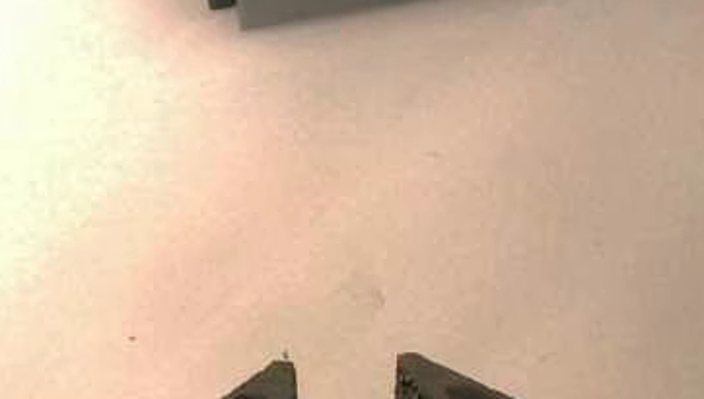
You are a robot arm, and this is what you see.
Please give distance of point (516, 41) from point (374, 213). In inches, please. Roughly 3.9in.
How far off is point (218, 343) from whoever took this picture, in inches? Roughly 14.1in.
Quick one: depth of point (619, 283), in inches? Roughly 15.1in.
How much is the distance from point (514, 80) to point (619, 283), in inches? Roughly 4.0in.
